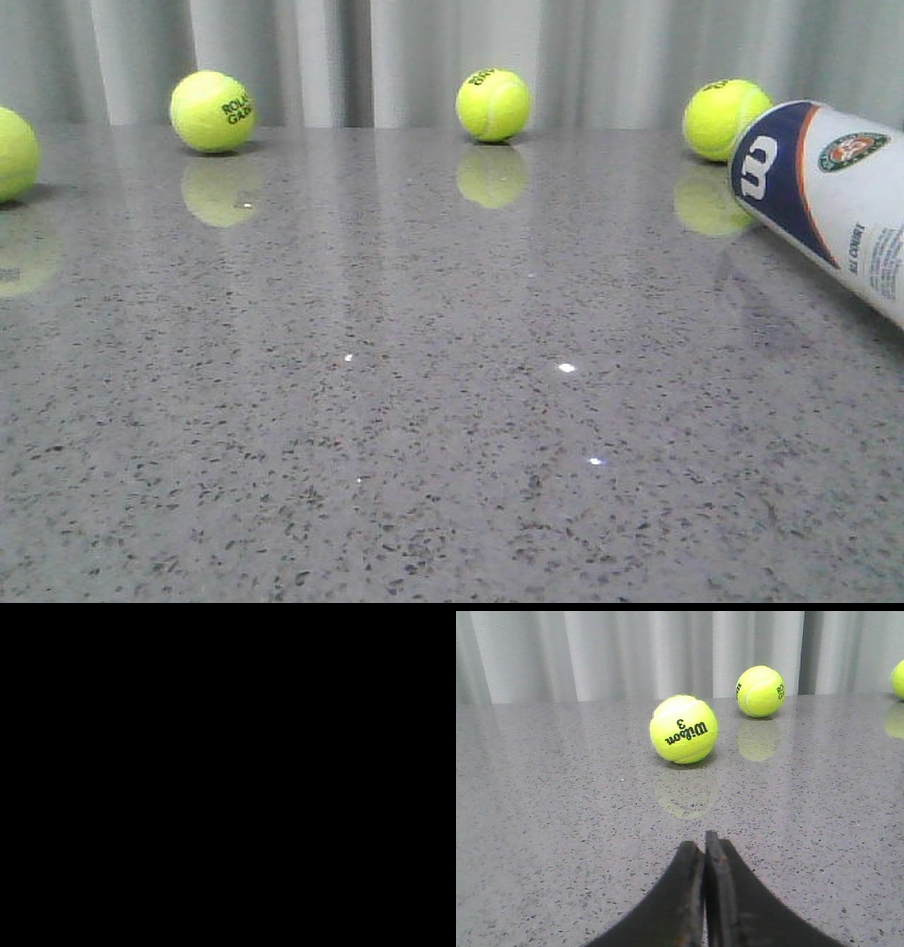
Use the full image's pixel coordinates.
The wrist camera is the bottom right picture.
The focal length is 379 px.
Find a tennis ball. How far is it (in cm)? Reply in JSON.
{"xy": [683, 728], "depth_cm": 34.8}
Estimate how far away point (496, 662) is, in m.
0.619
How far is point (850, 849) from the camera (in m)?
0.248
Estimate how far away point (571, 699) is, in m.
0.661
